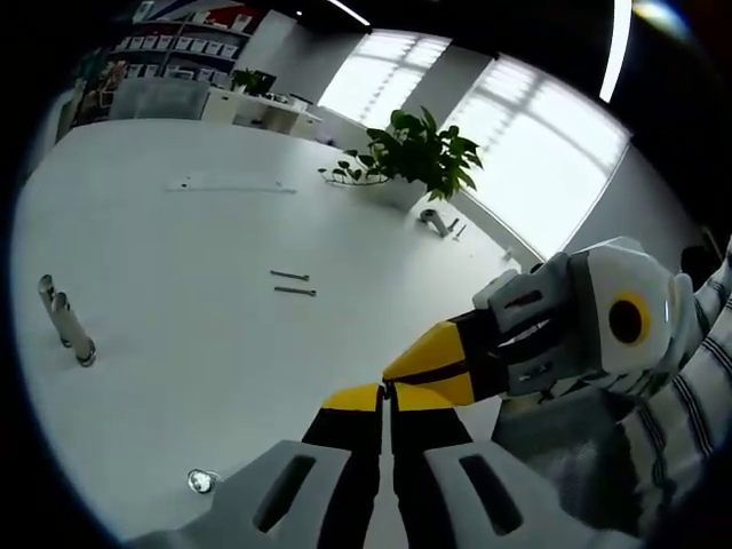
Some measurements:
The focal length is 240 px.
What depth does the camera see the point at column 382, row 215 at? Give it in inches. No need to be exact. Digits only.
26
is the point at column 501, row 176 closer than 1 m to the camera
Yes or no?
No.
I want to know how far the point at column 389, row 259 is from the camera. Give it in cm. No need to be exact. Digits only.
48
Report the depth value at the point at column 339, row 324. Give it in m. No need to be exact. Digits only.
0.28
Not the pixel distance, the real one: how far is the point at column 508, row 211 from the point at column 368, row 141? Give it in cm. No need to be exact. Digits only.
190
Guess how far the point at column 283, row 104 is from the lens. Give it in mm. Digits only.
2317
